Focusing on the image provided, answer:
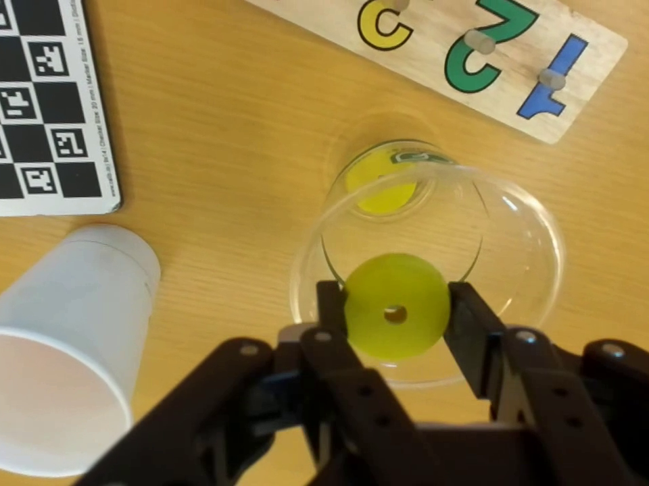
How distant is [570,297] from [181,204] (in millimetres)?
245

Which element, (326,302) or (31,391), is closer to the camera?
(326,302)

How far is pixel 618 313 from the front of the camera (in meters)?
0.325

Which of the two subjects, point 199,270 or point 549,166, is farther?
point 199,270

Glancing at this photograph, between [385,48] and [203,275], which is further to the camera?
[203,275]

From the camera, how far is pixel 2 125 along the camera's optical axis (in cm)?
23.6

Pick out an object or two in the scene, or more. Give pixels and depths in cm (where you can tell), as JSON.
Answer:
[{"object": "yellow disc", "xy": [395, 291], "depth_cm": 16.1}, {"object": "clear cup", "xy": [510, 236]}]

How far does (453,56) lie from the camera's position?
23.0 centimetres

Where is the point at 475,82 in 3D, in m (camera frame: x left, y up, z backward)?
(-0.071, 0.076, -0.237)

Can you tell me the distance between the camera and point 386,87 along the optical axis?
244mm

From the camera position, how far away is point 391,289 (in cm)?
16.1

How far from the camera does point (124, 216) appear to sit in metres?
0.276

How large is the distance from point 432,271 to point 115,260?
0.554 feet

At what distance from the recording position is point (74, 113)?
23.7 centimetres

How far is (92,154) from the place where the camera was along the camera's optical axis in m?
0.248

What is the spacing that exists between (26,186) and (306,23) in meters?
0.165

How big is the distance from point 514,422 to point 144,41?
219 mm

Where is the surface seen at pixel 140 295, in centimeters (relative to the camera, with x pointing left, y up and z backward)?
(9.7, -2.8, -25.7)
